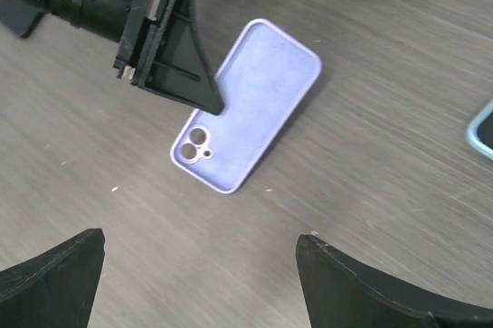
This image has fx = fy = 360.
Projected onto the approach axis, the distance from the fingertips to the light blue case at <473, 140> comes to 13.8 centimetres.
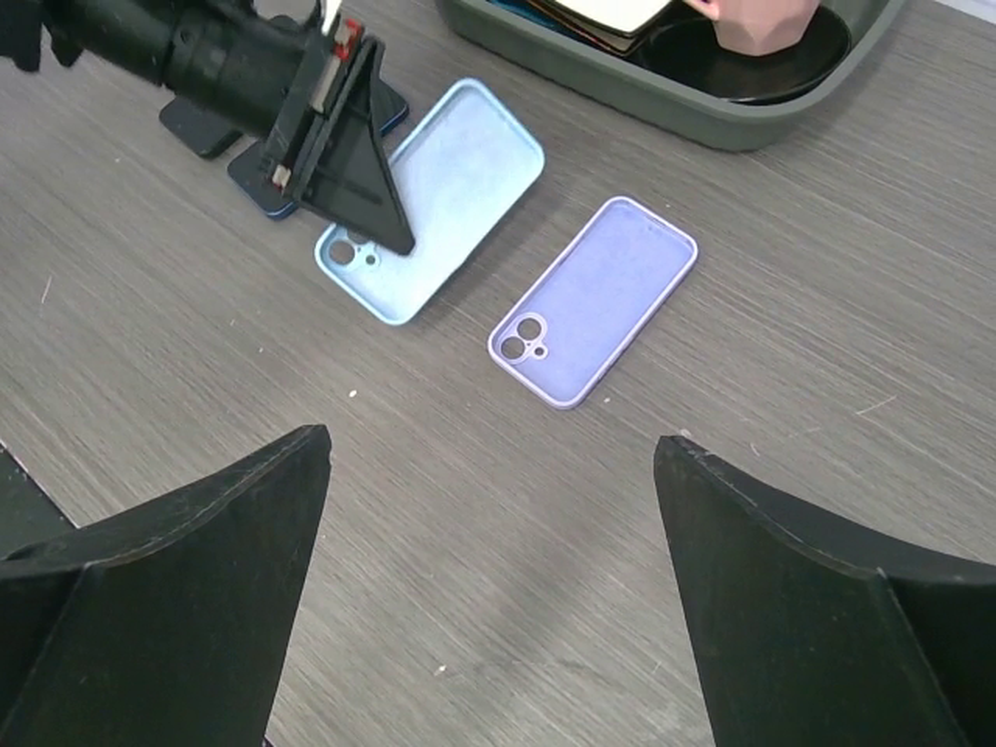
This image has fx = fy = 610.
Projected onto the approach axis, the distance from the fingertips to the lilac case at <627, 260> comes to 24.9 centimetres.
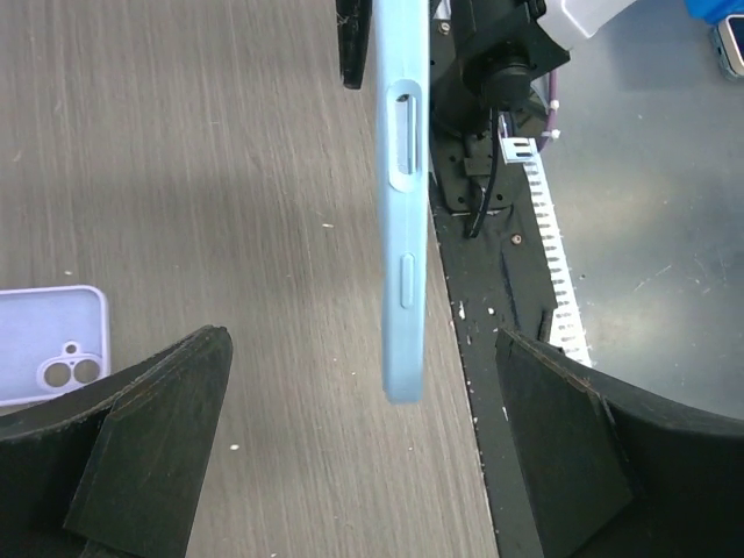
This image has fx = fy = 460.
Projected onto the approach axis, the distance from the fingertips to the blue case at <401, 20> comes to 2.8 centimetres.
